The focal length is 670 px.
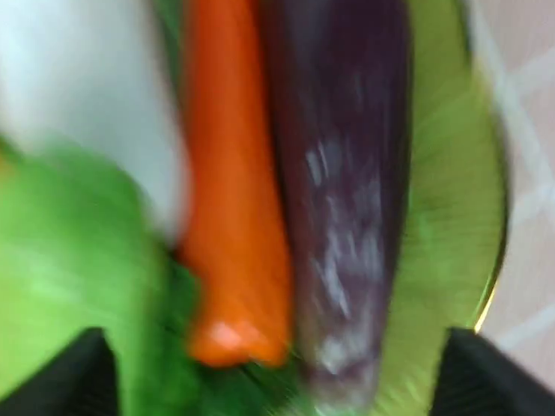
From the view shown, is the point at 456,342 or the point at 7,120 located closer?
the point at 456,342

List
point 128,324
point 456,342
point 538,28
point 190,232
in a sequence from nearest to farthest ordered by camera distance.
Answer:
point 456,342 < point 128,324 < point 190,232 < point 538,28

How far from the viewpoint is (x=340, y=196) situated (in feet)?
0.649

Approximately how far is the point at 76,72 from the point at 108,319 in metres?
0.066

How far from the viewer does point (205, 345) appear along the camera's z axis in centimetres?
20.1

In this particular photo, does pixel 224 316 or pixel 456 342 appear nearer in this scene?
pixel 456 342

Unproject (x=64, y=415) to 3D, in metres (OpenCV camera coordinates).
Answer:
(-0.028, 0.027, 0.088)

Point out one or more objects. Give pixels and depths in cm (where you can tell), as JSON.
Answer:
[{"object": "eggplant", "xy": [343, 156], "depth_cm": 19.7}, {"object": "plate", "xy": [448, 215]}]

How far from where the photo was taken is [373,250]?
0.200 m

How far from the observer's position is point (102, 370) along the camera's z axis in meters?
0.104

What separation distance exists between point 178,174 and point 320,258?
0.049m

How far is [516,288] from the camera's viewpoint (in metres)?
0.264

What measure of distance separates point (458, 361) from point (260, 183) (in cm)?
11.1

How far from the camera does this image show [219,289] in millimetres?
200

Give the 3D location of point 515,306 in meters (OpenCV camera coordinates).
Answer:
(0.092, 0.038, 0.264)

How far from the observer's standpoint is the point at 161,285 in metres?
0.189

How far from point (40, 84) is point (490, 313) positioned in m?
0.183

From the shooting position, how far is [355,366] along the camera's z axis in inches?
8.17
